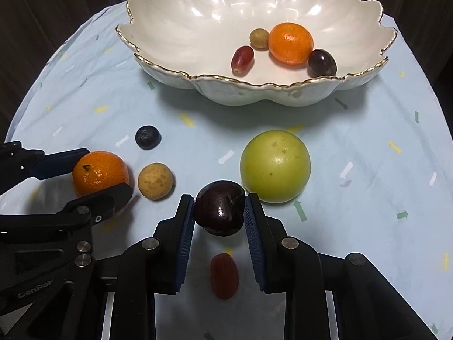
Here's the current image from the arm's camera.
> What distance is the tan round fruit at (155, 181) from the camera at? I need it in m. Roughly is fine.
about 0.15 m
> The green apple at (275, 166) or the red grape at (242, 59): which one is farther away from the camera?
the red grape
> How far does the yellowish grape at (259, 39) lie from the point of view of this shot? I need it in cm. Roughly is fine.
about 22 cm
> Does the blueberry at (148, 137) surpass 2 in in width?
no
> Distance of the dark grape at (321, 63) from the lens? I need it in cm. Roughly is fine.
about 18 cm
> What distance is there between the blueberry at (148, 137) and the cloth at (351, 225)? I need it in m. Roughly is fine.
about 0.17 m
